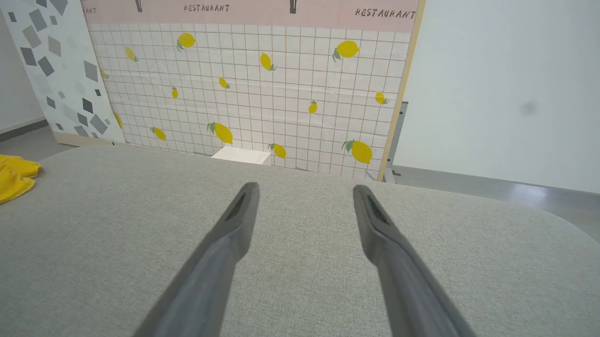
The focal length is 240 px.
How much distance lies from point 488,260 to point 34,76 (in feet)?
6.09

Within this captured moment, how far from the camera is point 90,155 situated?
494 millimetres

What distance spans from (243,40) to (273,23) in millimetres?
125

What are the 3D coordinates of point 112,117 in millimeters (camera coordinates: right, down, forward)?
(-906, -248, 1122)

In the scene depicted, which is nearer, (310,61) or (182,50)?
(310,61)

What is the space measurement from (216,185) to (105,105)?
110.1cm

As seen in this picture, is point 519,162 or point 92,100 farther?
point 92,100

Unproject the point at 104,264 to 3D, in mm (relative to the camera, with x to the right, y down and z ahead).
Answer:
(-217, 106, 254)

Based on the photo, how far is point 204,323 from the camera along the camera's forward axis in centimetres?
6.2

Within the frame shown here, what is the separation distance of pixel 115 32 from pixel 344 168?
3.510ft

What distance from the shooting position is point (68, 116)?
46.87 inches

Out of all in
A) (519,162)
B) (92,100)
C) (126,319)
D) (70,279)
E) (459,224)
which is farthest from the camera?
(92,100)

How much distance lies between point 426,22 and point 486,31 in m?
0.20

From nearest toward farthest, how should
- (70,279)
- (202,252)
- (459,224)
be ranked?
(202,252) → (70,279) → (459,224)

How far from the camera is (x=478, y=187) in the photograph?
1.07 m

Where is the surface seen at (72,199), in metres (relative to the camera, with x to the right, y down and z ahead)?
(-0.349, 0.048, 0.351)

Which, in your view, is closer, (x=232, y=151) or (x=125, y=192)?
(x=125, y=192)

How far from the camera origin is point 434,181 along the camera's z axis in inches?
43.18

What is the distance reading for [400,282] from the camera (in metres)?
0.07

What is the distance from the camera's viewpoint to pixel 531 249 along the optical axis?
307 mm

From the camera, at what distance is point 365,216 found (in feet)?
0.30

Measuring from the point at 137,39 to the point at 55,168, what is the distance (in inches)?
27.75

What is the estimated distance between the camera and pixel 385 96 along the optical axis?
31.56 inches
